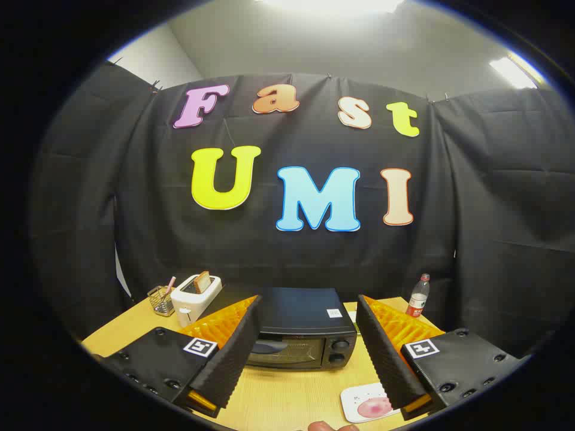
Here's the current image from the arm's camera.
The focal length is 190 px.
Input: Which is closer to where the photo was taken from, the black toaster oven located at <302, 335> or the spot at <295, 233>?
Output: black toaster oven located at <302, 335>
Input: Which is closer to where the photo was taken from, the spot at <227, 234> or the white pop-up toaster located at <197, 300>?
Output: white pop-up toaster located at <197, 300>
Input: Which is closer to where the photo was taken from, the spot at <244, 304> or the red cap located at <425, 277>?
Output: spot at <244, 304>
Input: What's the z-distance of the spot at <371, 273> from the camera, in inches?
Output: 30.7
